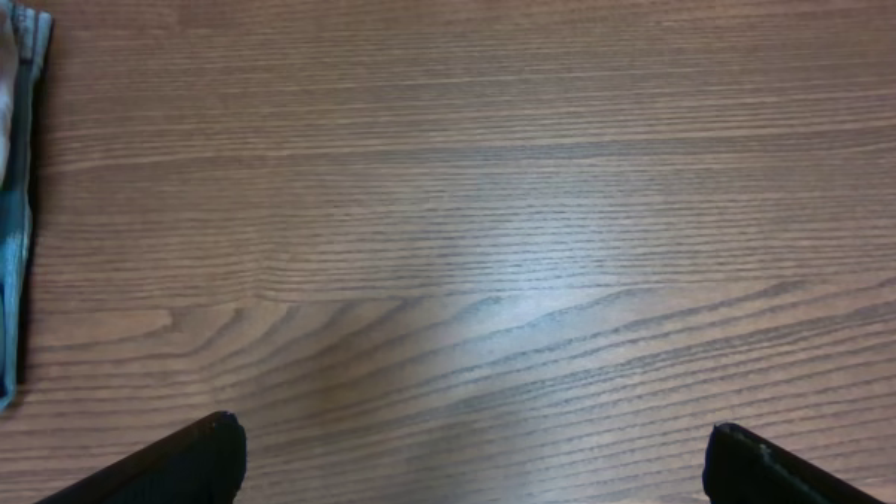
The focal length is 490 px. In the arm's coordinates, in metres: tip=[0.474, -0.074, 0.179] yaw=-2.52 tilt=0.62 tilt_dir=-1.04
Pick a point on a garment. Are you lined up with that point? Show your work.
Garment: at (27, 24)
Going straight down, the gripper lands at: (455, 380)
Gap right in the picture ≈ -0.250 m
Gap up in the picture ≈ 0.200 m
Picture right, in the arm's axes = (cos(yaw), sin(yaw)) = (cos(-2.52), sin(-2.52)) = (-0.813, -0.582)
Picture up, in the arm's axes = (-sin(yaw), cos(yaw)) = (0.582, -0.813)
Move = gap right · picture right + gap up · picture up = -0.250 · (-0.813, -0.582) + 0.200 · (0.582, -0.813) = (0.320, -0.017) m
New position = tip + move = (0.474, -0.074) + (0.320, -0.017) = (0.794, -0.091) m
Length of the move = √(0.320² + (-0.017)²) = 0.320 m
Lined up (within 0.02 m)? 0.320 ≥ 0.02, so no
